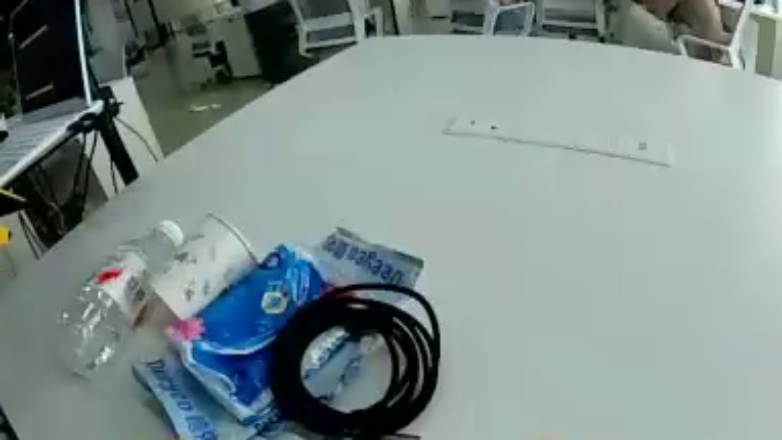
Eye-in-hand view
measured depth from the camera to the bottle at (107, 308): 328 mm.
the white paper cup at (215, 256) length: 82 mm.
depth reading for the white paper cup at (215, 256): 328 mm.
